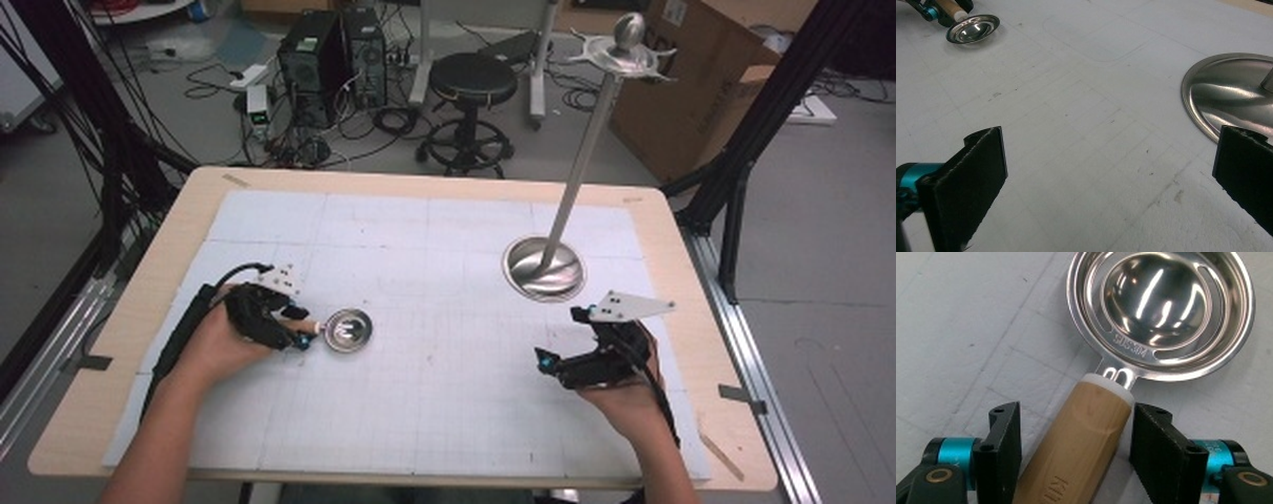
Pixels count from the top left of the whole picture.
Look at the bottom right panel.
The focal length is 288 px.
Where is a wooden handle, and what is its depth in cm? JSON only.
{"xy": [1060, 484], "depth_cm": 8.8}
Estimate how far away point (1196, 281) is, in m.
0.120
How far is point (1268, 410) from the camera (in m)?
0.115
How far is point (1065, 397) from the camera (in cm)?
11.6
